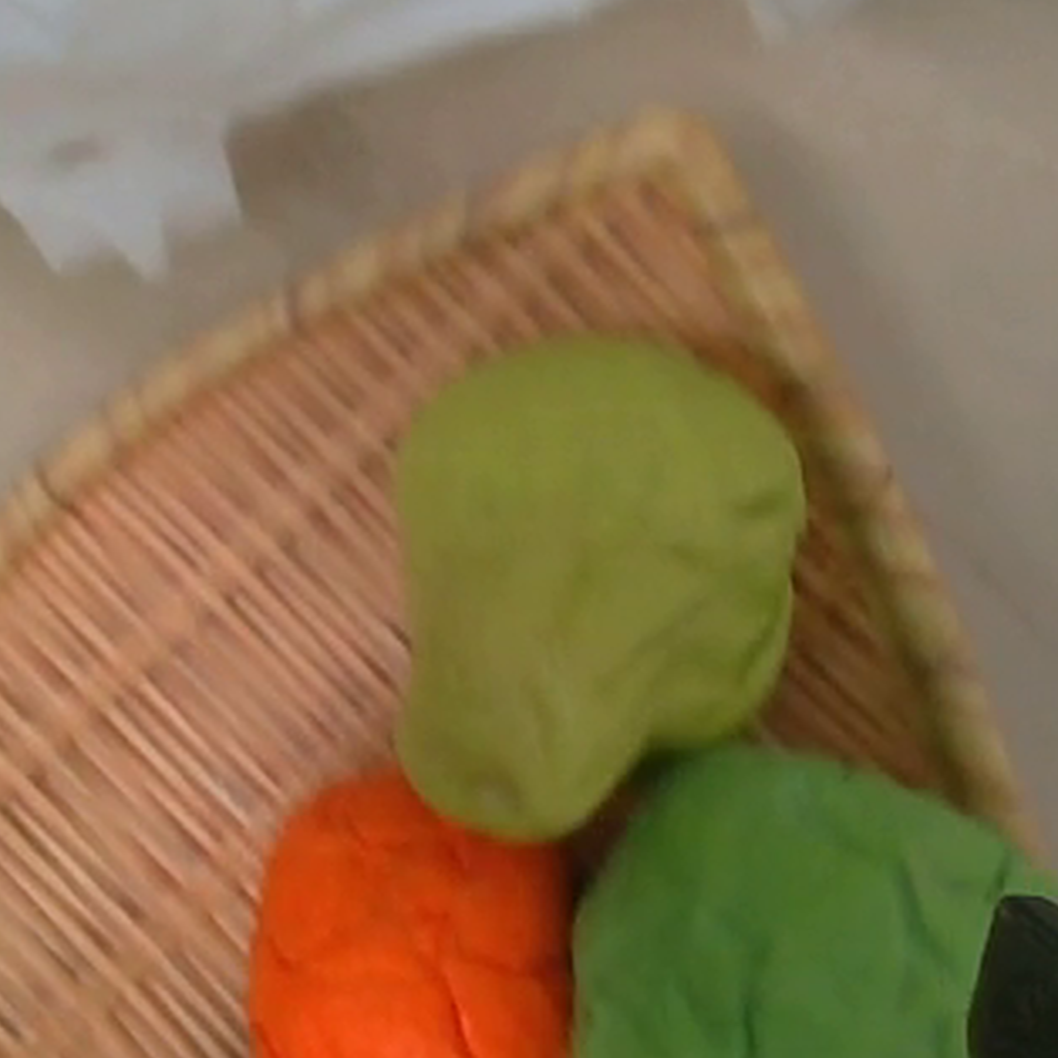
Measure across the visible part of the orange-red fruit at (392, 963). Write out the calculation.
True size ~ 4.5 cm
Edges: (251, 963), (567, 963)
Size in pixels = 567 - 251 = 316 px
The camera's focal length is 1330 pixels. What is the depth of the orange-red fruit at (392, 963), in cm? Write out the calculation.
Distance from the camera = focal length * true size / size in pixels = 1330 * 4.5 / 316 = 18.9 cm
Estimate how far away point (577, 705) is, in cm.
16.2
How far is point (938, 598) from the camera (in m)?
0.210
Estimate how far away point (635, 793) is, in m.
0.184
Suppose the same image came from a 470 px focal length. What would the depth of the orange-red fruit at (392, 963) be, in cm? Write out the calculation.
Distance from the camera = focal length * true size / size in pixels = 470 * 4.5 / 316 = 6.7 cm
